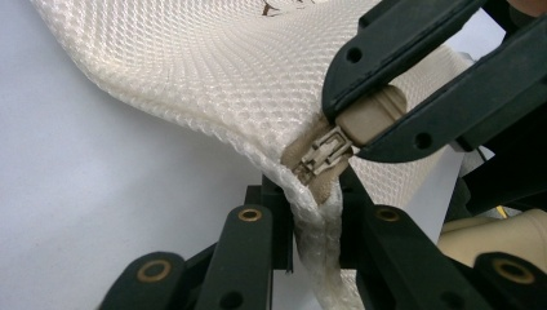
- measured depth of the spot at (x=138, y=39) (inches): 4
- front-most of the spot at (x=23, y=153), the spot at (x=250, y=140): spot at (x=250, y=140)
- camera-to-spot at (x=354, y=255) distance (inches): 3
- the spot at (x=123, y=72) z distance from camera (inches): 4
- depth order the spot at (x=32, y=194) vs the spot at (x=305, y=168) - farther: spot at (x=32, y=194)
